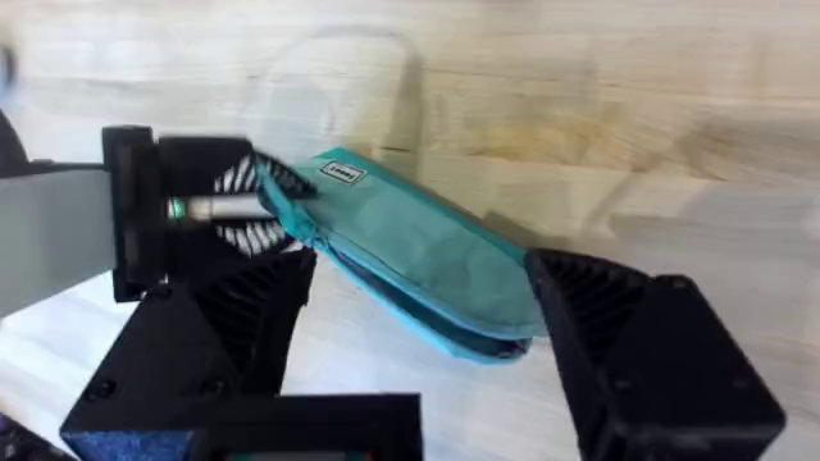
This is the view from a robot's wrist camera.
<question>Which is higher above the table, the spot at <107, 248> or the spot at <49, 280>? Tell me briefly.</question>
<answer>It's the spot at <49, 280>.</answer>
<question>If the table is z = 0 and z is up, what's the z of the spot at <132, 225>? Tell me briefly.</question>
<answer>It's 7.2 in up.</answer>
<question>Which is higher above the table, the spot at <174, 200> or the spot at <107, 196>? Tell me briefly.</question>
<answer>It's the spot at <107, 196>.</answer>
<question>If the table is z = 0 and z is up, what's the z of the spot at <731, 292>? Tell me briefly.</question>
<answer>Its height is 0.0 in.</answer>
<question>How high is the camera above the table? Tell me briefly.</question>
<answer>The camera is at 13.9 in.</answer>
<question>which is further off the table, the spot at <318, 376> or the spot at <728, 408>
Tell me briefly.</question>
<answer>It's the spot at <728, 408>.</answer>
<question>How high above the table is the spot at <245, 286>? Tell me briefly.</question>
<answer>Its height is 10.3 in.</answer>
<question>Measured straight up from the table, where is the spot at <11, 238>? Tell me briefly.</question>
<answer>It's 9.8 in up.</answer>
